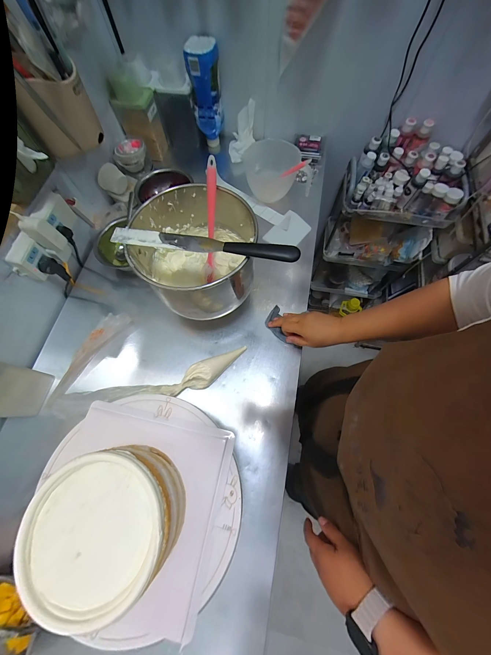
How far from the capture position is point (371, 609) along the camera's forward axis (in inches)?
11.39

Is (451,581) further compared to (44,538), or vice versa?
(44,538)

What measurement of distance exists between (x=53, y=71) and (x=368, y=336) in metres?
0.728

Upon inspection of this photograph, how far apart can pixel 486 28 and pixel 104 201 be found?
964 mm

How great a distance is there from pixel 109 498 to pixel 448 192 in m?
0.993

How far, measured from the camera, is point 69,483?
276 millimetres

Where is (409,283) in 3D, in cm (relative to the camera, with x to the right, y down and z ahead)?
(68.2, -18.2, 103.7)

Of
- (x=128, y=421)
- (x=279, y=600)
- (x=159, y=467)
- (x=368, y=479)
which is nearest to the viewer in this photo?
(x=368, y=479)

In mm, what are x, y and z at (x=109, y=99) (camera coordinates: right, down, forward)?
(-384, -641, 704)

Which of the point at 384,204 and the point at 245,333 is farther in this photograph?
the point at 384,204

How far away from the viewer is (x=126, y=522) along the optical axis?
0.258 m

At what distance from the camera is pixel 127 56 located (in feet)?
2.441

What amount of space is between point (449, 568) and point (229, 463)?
25.8 cm

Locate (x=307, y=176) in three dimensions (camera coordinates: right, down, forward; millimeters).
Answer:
(186, -453, 753)

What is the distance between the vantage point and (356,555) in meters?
0.341

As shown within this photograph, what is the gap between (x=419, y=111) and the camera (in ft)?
2.189

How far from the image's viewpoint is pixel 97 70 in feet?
2.114

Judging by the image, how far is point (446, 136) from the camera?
71.8cm

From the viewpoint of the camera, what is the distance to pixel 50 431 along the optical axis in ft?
1.985

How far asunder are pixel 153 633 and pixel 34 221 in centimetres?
65.9

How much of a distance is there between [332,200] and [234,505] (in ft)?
4.096

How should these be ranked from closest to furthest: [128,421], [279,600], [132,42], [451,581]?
[451,581] < [128,421] < [132,42] < [279,600]

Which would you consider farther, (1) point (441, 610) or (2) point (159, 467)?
(2) point (159, 467)
